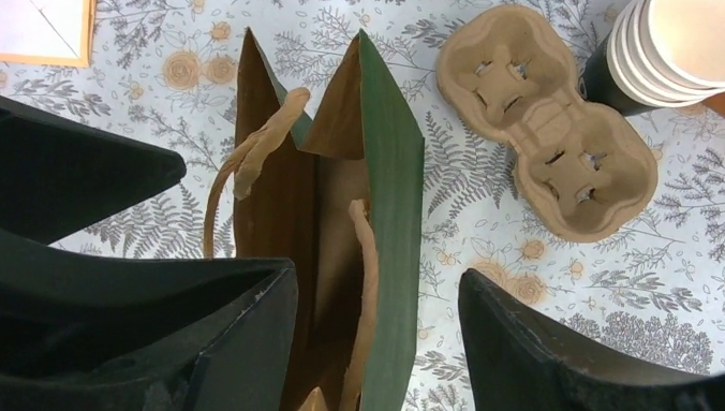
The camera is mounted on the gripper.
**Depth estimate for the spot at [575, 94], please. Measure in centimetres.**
38.8 cm

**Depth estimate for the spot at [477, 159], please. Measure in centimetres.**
44.6 cm

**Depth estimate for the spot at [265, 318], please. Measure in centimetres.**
11.2 cm

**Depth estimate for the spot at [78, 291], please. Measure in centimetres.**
8.5 cm

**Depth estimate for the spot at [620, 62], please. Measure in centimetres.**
32.9 cm

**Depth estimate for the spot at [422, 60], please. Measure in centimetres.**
45.4 cm

